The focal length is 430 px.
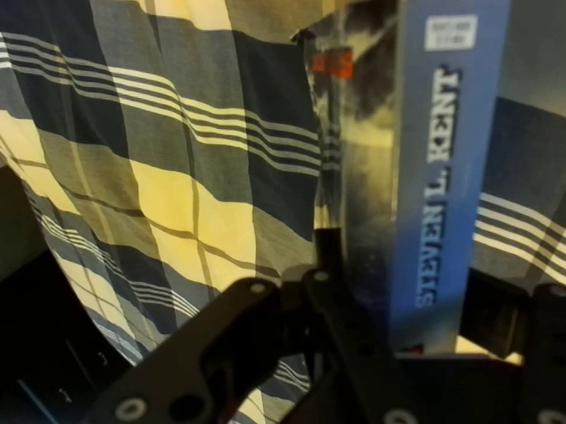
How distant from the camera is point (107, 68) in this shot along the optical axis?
40.2cm

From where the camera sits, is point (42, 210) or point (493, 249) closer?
point (493, 249)

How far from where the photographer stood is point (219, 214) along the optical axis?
435mm

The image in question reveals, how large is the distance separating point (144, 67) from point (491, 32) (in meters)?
0.35

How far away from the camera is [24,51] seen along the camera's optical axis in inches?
17.95

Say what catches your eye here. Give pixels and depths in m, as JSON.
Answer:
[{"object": "book", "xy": [441, 177], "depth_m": 0.092}]

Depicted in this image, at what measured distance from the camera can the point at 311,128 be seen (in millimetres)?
307

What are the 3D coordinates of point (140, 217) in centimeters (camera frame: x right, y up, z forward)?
(-17.1, -0.6, 52.3)

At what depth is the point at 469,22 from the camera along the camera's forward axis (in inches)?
3.07

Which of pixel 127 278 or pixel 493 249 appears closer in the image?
pixel 493 249

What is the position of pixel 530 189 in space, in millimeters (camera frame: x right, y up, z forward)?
(138, 12, 240)

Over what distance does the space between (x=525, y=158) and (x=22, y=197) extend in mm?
2186

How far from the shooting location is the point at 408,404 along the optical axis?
7.1 cm

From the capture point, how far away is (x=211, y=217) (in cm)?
44.6

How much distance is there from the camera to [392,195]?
0.308 feet

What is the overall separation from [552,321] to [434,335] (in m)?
0.03

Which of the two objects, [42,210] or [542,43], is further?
[42,210]

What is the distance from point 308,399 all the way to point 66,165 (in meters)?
0.53
